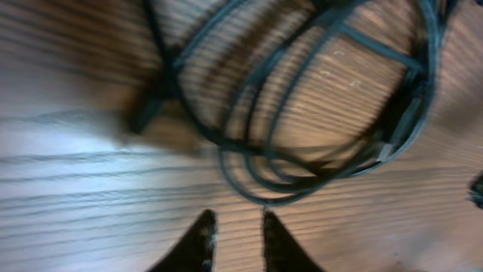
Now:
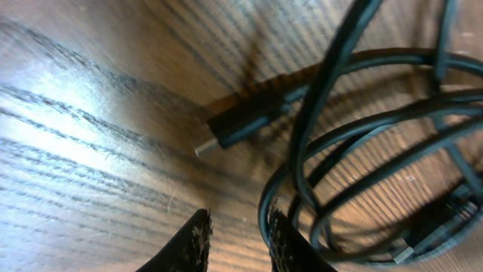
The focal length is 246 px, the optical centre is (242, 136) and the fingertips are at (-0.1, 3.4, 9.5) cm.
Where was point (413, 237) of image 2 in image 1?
[387, 133]
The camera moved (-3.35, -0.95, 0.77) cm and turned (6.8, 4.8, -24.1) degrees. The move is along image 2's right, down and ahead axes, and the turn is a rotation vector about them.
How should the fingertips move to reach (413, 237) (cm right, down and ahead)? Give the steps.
In image 1: (387, 133)
Lens distortion: small
Without the rotation = (387, 133) rotated by (-6.8, -4.8, 24.1) degrees = (347, 215)
Shift in x = 347 - 413 = -66 px
Pixels from centre = 347 - 242 = 105 px
Depth = (focal length * move right - pixels from centre * move ahead) / shift = (246 * (-3.35) - 105 * 0.77) / (-66) = (-824.1 - 80.85) / (-66) = -904.95 / (-66) = 13.7 cm
Right of the camera ≈ 9.7 cm
Down from the camera ≈ 5.7 cm
Offset = (right, down, depth) - fingertips = (9.7, 5.7, 13.7) - (-0.1, 3.4, 9.5) = (9.8, 2.3, 4.2) cm
Between the fingers? no
